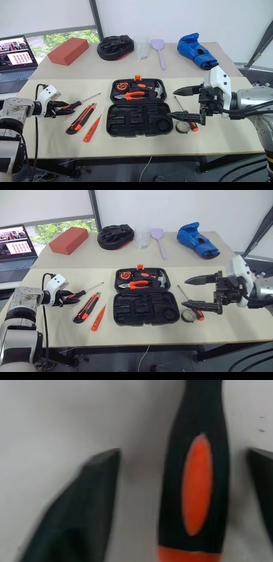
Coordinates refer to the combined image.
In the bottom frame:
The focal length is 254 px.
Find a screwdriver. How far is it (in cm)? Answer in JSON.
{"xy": [194, 475], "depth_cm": 8.3}
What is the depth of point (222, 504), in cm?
8.4
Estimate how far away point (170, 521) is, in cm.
8.4
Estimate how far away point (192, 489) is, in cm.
8.3
